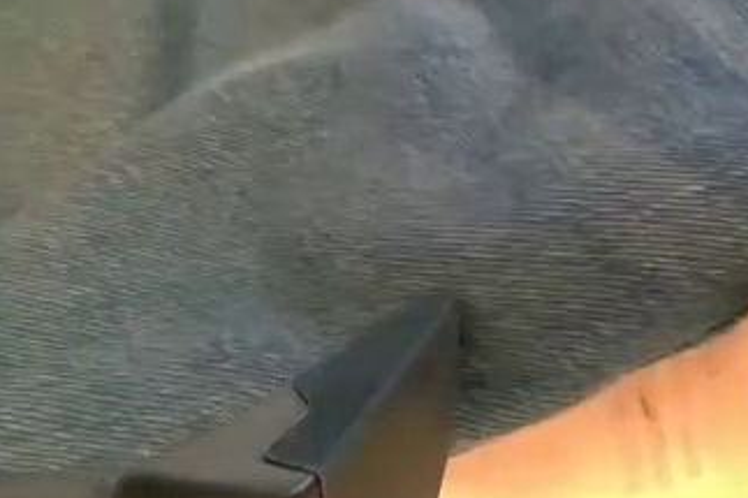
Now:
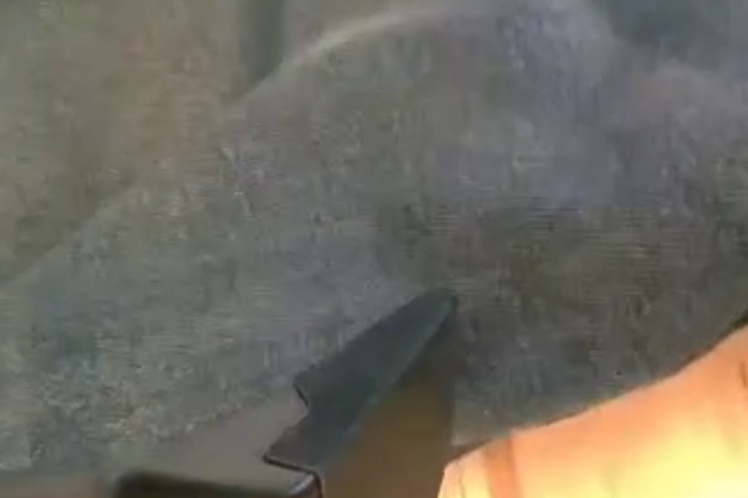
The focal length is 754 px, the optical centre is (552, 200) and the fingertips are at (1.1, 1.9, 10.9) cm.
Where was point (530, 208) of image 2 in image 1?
[423, 243]
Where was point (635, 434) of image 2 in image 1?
[538, 464]
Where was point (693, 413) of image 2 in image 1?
[594, 444]
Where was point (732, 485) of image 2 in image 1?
out of view
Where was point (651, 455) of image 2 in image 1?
[555, 482]
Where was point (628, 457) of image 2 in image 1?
[532, 484]
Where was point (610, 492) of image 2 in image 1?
out of view
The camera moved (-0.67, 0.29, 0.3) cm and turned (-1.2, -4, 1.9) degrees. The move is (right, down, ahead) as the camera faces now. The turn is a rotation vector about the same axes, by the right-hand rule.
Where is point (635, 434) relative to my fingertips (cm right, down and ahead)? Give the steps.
In image 1: (538, 464)
Lens distortion: small
Corrected for the turn = (538, 464) rotated by (1.2, 4, -1.9) degrees = (599, 446)
Shift in x = 599 − 635 = -36 px
Pixels from centre = 599 − 552 = 47 px
Depth = (focal length × move right − pixels from centre × move ahead) / shift = (754 × (-0.67) − 47 × 0.3) / (-36) = (-505.18 − 14.1) / (-36) = -519.28 / (-36) = 14.4 cm
Right of the camera = (x − centre x) × depth / focal length = (635 − 552) × 14.4 / 754 = 1.6 cm
Down from the camera = (y − centre y) × depth / focal length = (434 − 200) × 14.4 / 754 = 4.5 cm
Offset = (right, down, depth) − fingertips = (1.6, 4.5, 14.4) − (1.1, 1.9, 10.9) = (0.5, 2.6, 3.5) cm
If I closed now, would that point be between the fingertips? no
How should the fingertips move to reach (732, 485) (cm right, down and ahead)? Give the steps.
In image 1: out of view, so can't triangulate
Depth ≈ 14.8 cm
Right of the camera = (x − centre x) × depth / focal length = (732 − 552) × 14.8 / 754 = 3.5 cm
Down from the camera = (y − centre y) × depth / focal length = (485 − 200) × 14.8 / 754 = 5.6 cm
Offset = (right, down, depth) − fingertips = (3.5, 5.6, 14.8) − (1.1, 1.9, 10.9) = (2.4, 3.7, 3.9) cm
If I closed now, would that point be between the fingertips? no
